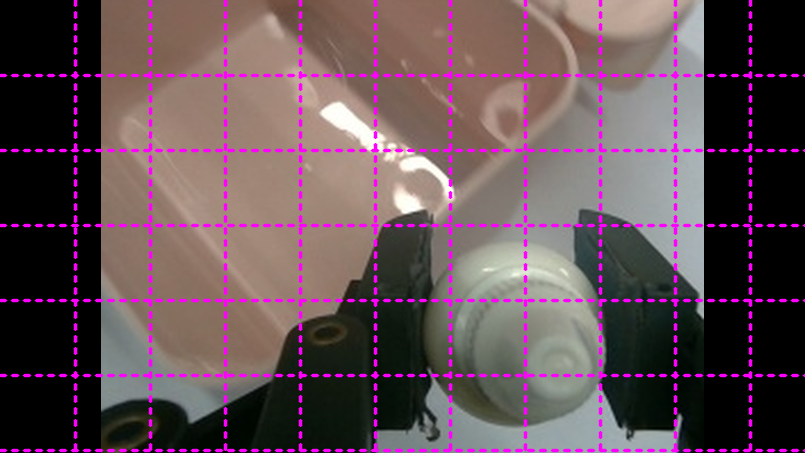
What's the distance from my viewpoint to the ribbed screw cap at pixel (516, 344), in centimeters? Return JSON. {"estimate_cm": 7.0}
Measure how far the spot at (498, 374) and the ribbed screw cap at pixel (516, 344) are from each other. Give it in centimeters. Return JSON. {"estimate_cm": 0.5}
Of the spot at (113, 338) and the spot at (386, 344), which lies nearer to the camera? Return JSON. {"estimate": "spot at (386, 344)"}
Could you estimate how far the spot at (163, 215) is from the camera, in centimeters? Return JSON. {"estimate_cm": 29.4}
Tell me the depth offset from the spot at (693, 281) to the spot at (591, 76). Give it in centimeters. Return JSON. {"estimate_cm": 4.5}
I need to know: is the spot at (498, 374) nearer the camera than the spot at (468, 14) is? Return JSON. {"estimate": true}
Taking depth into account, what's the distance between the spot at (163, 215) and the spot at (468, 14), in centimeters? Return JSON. {"estimate_cm": 20.2}
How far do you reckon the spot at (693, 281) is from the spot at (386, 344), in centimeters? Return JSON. {"estimate_cm": 24.0}
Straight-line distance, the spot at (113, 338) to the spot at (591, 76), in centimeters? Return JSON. {"estimate_cm": 30.9}
